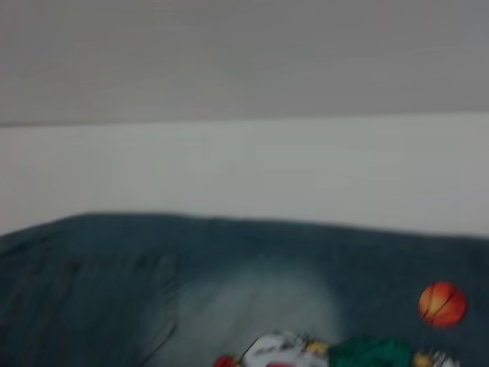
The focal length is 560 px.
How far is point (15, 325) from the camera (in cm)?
43.8
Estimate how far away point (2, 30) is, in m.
0.520
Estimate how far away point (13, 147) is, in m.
0.660
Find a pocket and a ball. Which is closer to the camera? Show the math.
Pocket: at (106, 312), depth ≈ 41.4 cm
Ball: at (442, 301), depth ≈ 33.7 cm
Comparison: 33.7 < 41.4
Answer: ball
